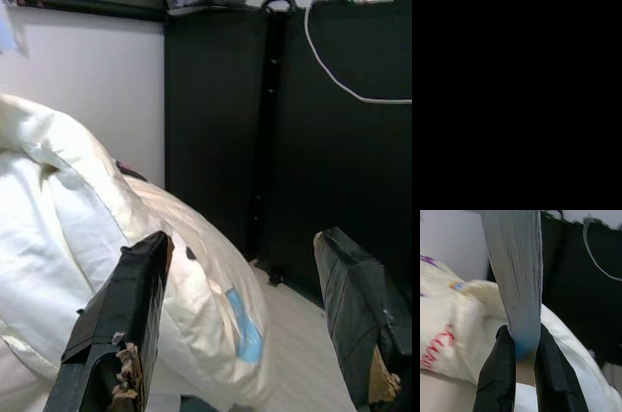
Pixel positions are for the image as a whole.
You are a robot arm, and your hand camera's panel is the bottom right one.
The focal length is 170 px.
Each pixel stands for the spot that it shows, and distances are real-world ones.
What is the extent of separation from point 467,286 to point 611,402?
12.21 inches

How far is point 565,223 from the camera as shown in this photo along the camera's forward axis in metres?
0.866

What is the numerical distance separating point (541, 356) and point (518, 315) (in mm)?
19

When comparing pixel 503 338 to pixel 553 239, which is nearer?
pixel 503 338

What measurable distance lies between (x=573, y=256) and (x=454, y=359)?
31.83 inches

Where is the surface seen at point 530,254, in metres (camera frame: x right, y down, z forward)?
(0.003, -0.019, 0.058)

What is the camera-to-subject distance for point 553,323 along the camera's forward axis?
0.317m

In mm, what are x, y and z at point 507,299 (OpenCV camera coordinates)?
(-5, -5, 65)

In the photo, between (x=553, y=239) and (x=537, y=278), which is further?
(x=553, y=239)

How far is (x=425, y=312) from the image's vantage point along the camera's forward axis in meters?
0.316

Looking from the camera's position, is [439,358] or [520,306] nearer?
[520,306]

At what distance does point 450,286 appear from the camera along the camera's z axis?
0.595m

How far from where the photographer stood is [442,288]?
56.9 cm

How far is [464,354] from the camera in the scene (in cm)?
29.1

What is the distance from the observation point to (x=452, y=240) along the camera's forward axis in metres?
0.882

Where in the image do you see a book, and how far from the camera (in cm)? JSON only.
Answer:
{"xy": [514, 273], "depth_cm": 6.0}

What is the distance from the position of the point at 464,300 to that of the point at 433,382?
0.529 ft

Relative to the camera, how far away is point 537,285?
0.062m
